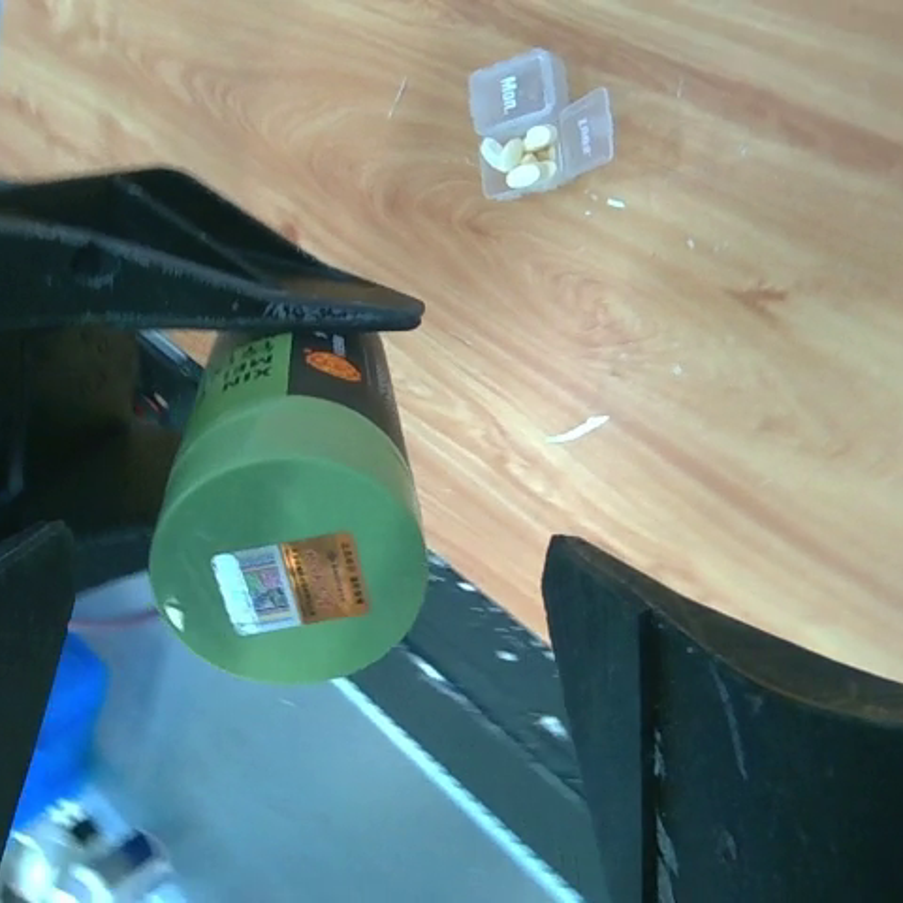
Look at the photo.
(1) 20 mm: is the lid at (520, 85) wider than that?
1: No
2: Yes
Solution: 2
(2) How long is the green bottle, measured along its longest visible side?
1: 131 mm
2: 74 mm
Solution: 2
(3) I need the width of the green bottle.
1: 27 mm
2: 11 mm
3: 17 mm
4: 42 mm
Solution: 4
